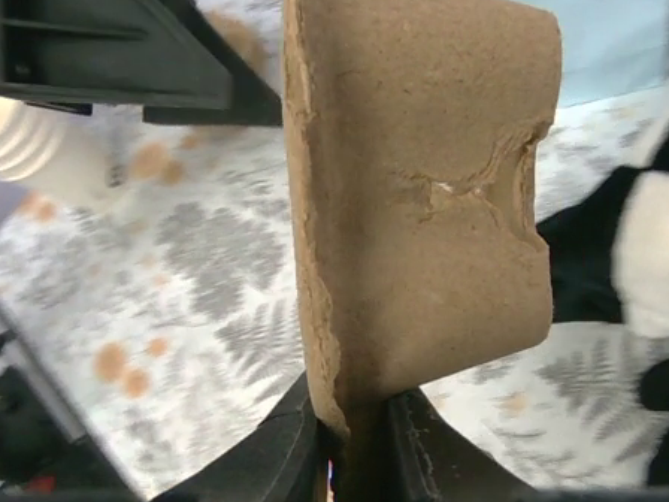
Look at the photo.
Operator: distance from camera to the carrier located at (424, 187)? Measure in millimeters.
Robot: It's about 100 millimetres away.
Operator: If I'm looking through this camera, how far away is the spot at (312, 472)? Measure in millimeters.
Robot: Roughly 92 millimetres from the viewpoint.
Operator: What's the depth of the spot at (451, 272) in this frame? Measure in millimeters.
Robot: It's 102 millimetres away.
Operator: Is the spot at (21, 260) farther from the camera than the spot at (435, 444), or is it the other way around?
Robot: Probably the spot at (21, 260).
Operator: Distance of the spot at (2, 428) from the lens? Measure in millimeters.
Robot: The camera is 556 millimetres from the spot at (2, 428).
Operator: Distance of the spot at (351, 0) from the lens? Measure in millimeters.
Robot: It's 94 millimetres away.
Operator: the depth at the spot at (194, 434)? Measure in millimeters.
Robot: Estimated at 559 millimetres.
Operator: How far are the carrier located at (424, 187) and the spot at (312, 472) from each other? Measure in millimeters.
Robot: Approximately 46 millimetres.
